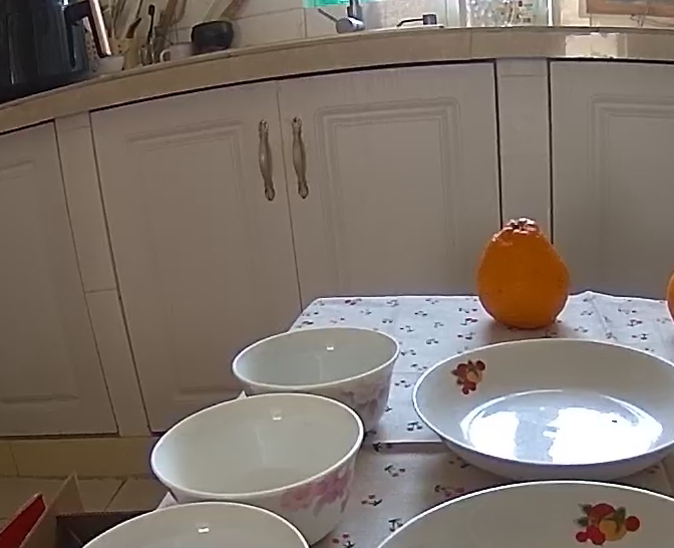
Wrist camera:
The depth of point (500,322) is sixty-four centimetres.
By my estimate, point (516,152) is one hundred twenty-four centimetres from the camera.
Measured in 3D, the distance from point (634,140) to point (516,152) is twenty centimetres.
The vector from point (87,371) to point (531,406) has a length of one hundred twenty-four centimetres.
The camera's distance to point (634,140) comes out to one hundred nineteen centimetres.
The photo places point (298,363) at a depth of fifty-two centimetres.
Of point (531,406) and point (87,371), the camera is farther from point (87,371).
The estimated depth of point (105,251) from the camera is one hundred forty-four centimetres.
